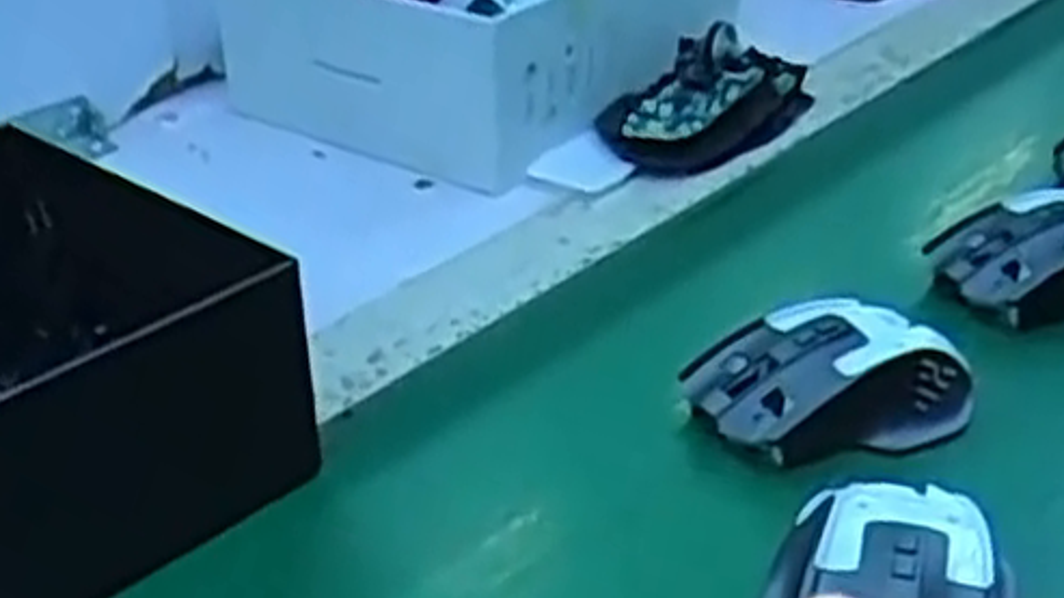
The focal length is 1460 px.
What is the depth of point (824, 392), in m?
0.530
